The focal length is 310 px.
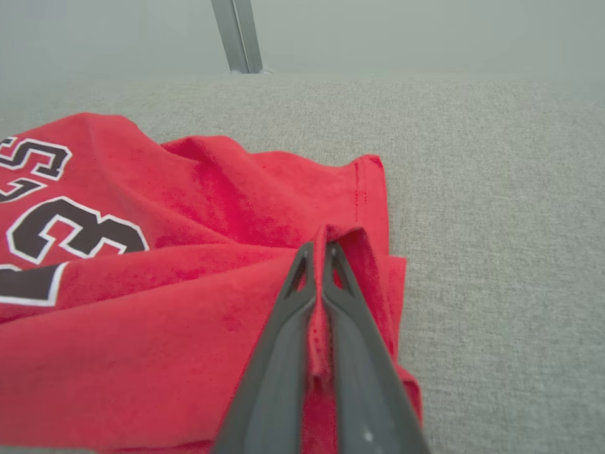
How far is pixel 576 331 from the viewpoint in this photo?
13.1cm

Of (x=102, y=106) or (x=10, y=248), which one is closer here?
(x=10, y=248)

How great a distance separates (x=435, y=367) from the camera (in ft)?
0.421

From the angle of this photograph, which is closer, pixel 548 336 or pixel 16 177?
pixel 548 336

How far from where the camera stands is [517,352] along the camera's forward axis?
128 mm

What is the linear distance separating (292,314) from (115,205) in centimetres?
15.3

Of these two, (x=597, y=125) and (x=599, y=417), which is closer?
(x=599, y=417)

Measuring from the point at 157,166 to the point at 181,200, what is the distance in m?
0.025

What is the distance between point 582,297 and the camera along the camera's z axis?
5.52 inches

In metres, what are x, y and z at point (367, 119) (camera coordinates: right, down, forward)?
(0.053, -0.087, 0.251)

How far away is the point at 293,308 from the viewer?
7.6cm

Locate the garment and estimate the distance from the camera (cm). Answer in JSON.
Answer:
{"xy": [125, 303], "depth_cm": 11.9}

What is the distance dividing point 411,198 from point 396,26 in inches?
19.83

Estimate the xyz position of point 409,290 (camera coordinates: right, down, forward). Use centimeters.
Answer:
(5.2, 3.1, 15.0)

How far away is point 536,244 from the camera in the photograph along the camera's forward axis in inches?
6.31

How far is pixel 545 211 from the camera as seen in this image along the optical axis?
0.572 feet

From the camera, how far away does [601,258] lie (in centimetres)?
15.3

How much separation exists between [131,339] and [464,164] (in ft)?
0.695
